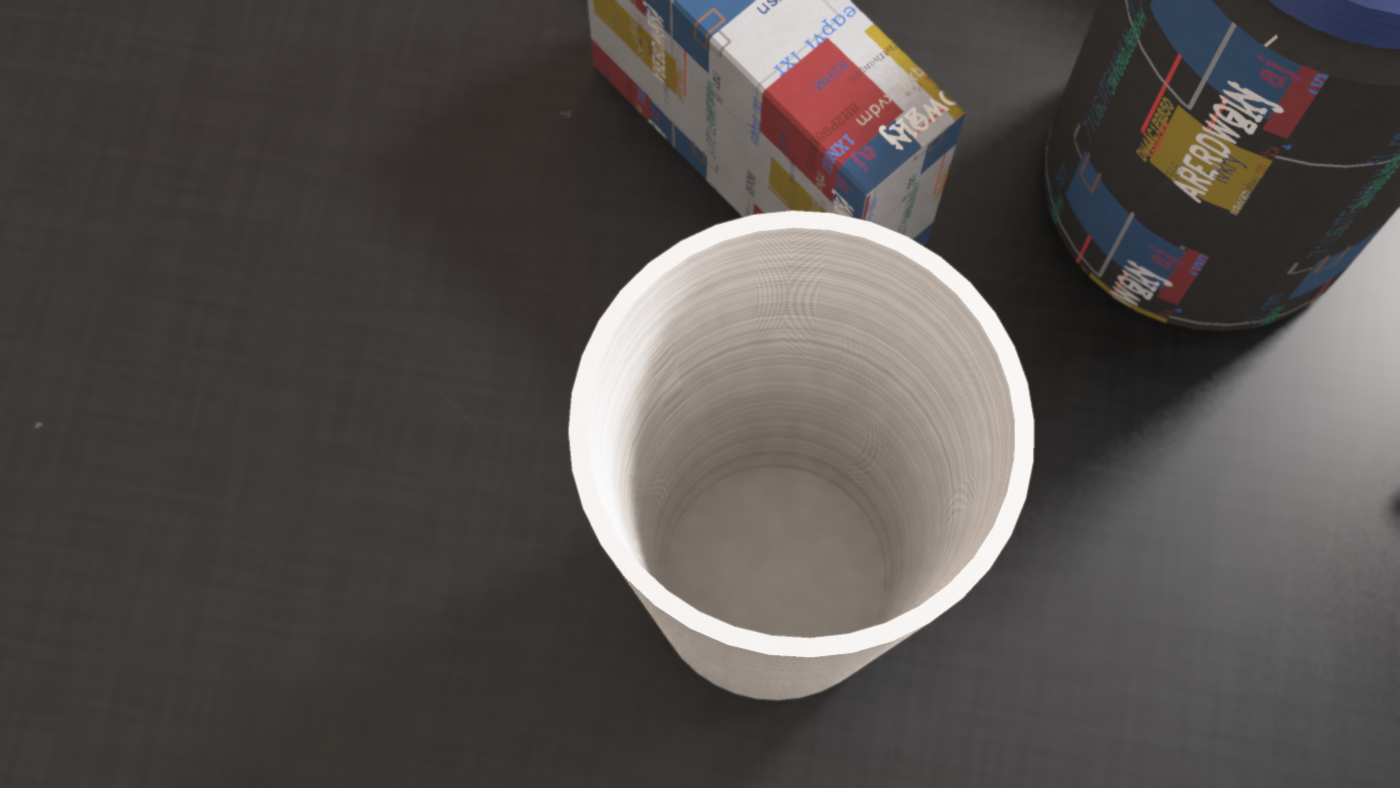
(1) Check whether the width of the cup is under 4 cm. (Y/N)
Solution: N
